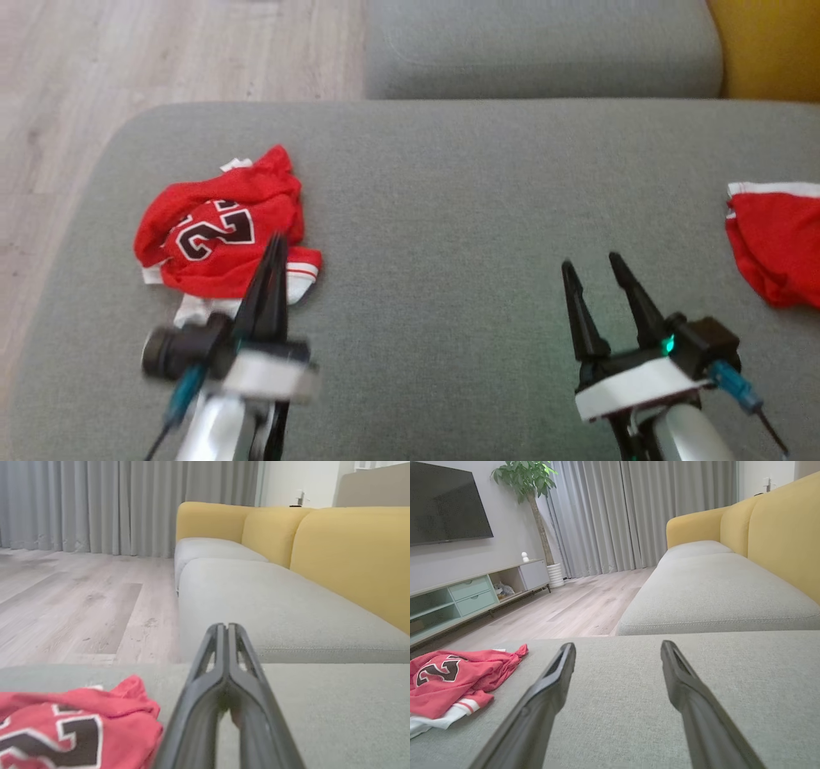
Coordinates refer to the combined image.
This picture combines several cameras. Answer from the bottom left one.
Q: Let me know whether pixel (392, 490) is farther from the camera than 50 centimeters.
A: yes
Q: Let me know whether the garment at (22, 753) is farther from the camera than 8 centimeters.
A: yes
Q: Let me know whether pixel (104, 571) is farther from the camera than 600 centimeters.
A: no
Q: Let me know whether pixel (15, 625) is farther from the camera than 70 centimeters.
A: yes
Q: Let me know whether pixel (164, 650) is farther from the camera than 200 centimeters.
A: no
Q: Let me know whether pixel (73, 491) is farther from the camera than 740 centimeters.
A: no
